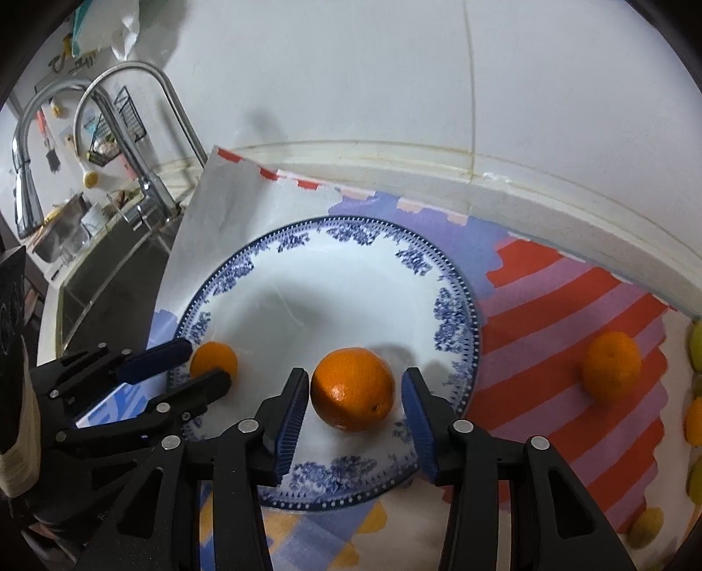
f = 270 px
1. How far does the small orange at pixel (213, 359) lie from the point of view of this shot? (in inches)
5.9in
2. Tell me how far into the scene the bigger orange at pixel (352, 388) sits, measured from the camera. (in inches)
4.2in
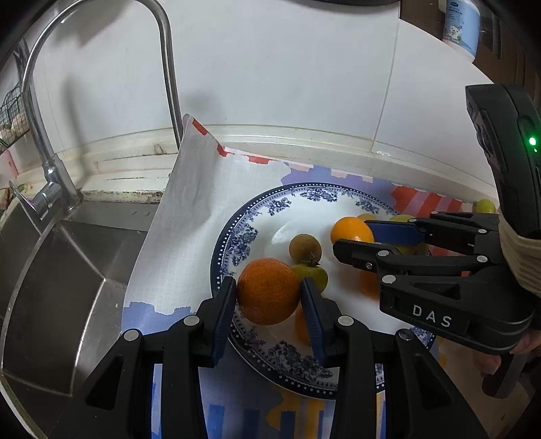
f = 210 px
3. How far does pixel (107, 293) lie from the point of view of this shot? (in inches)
12.6in
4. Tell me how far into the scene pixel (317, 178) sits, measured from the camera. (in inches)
9.7in
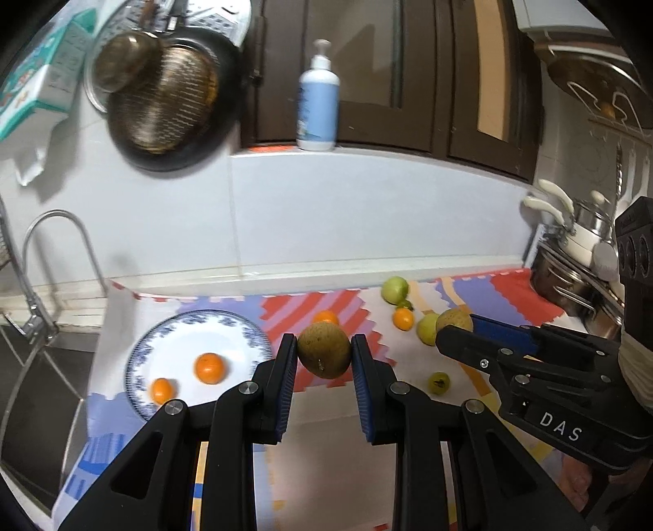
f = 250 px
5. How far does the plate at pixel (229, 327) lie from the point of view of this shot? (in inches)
14.2in
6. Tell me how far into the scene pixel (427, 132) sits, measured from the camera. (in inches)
15.9in
